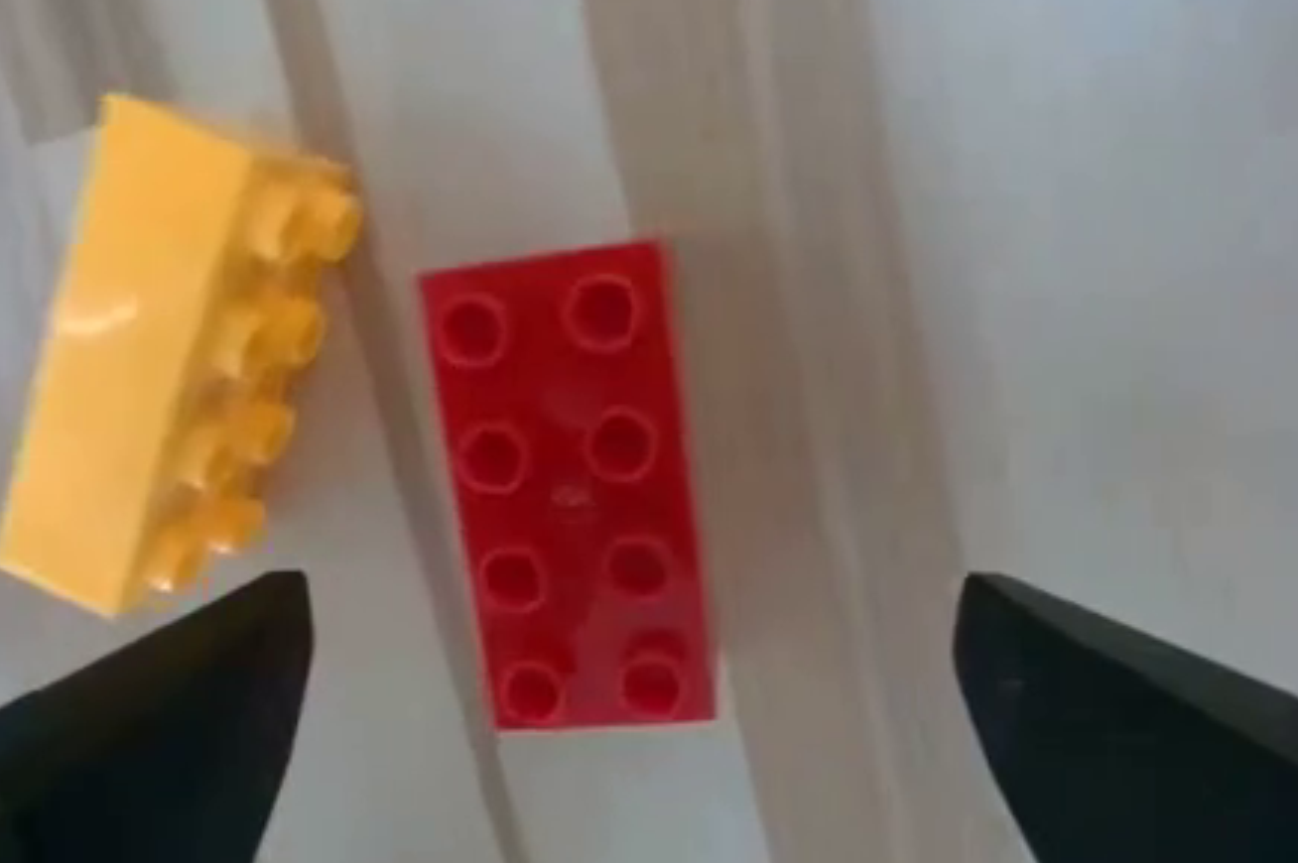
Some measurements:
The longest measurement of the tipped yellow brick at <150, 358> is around 6.1 centimeters.
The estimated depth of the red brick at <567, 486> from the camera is 11.7 centimeters.
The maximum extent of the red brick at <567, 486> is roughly 6.0 centimeters.
